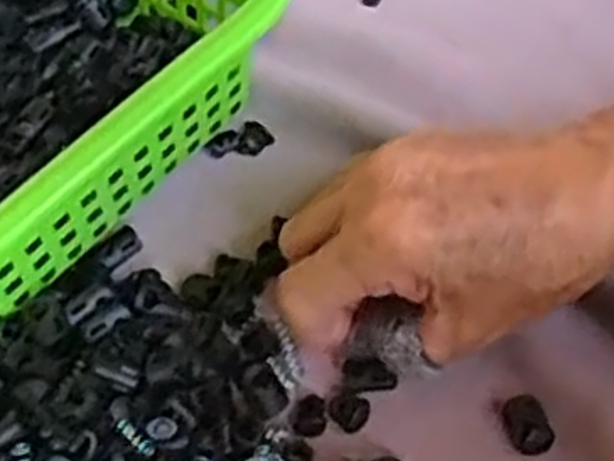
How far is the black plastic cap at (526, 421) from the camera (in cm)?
35.0
